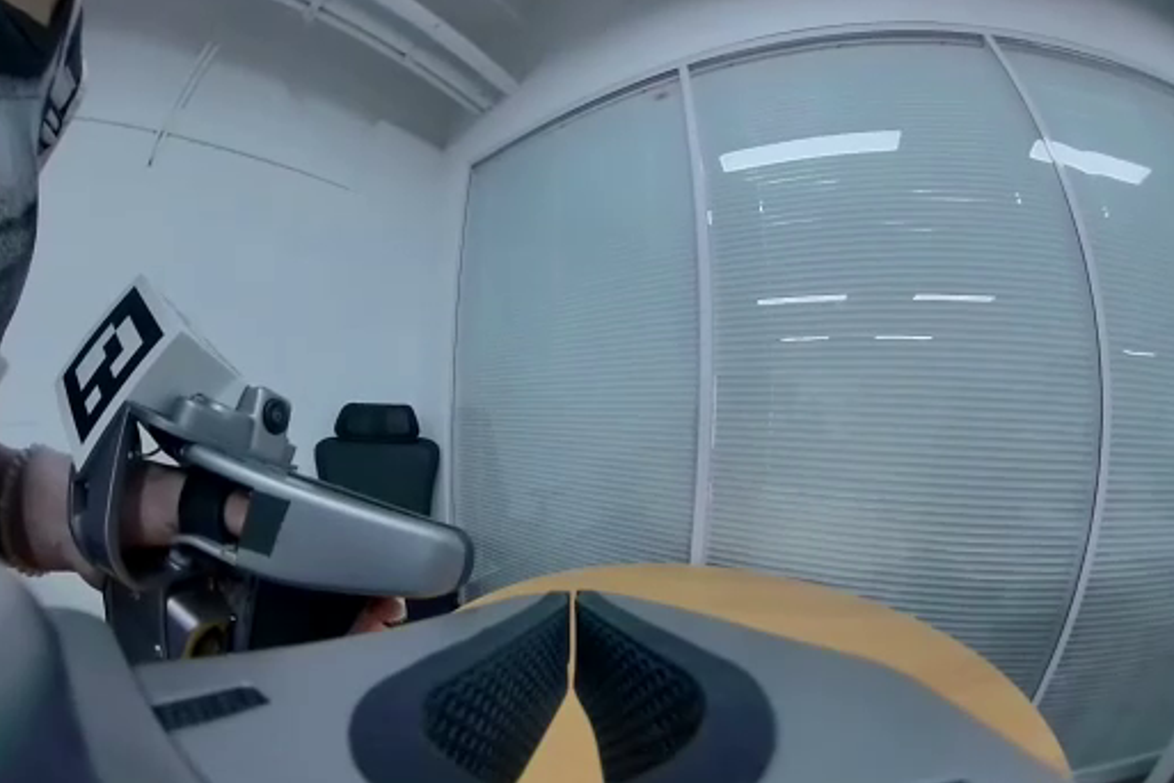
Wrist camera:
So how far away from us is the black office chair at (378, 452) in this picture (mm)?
1344mm
